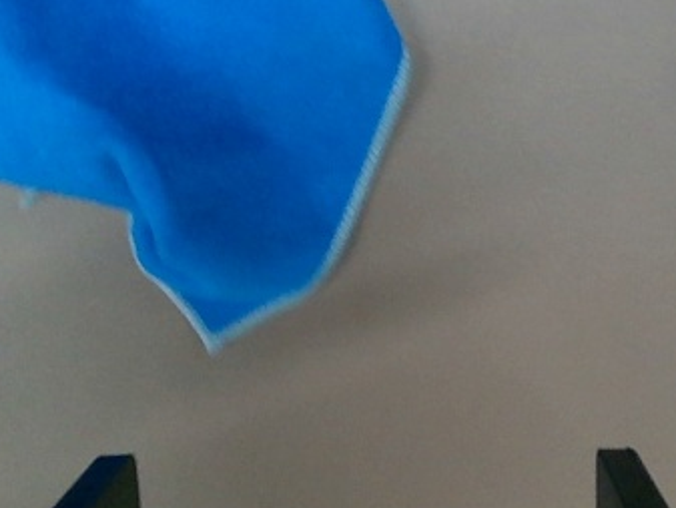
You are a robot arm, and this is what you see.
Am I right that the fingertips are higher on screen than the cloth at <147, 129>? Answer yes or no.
No.
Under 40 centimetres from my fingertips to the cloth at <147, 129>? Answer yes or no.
Yes.
